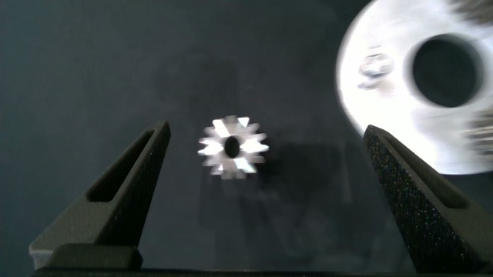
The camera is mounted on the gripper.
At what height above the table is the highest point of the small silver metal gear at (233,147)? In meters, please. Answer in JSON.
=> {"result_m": 0.025}
